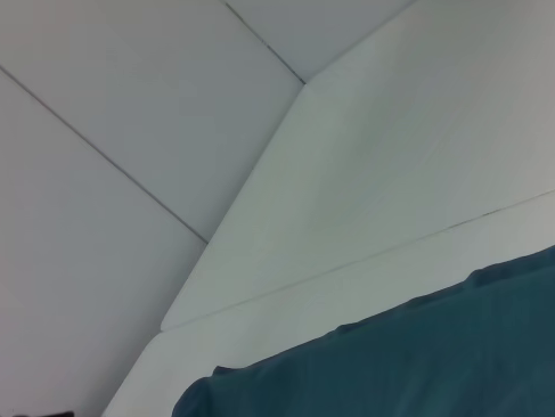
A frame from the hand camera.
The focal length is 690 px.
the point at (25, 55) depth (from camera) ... 105.0 cm
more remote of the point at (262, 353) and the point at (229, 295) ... the point at (229, 295)
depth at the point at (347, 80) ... 111.4 cm
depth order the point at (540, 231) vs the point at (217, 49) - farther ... the point at (217, 49)
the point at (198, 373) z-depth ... 76.8 cm
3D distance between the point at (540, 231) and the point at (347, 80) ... 67.7 cm
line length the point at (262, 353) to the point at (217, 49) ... 71.0 cm
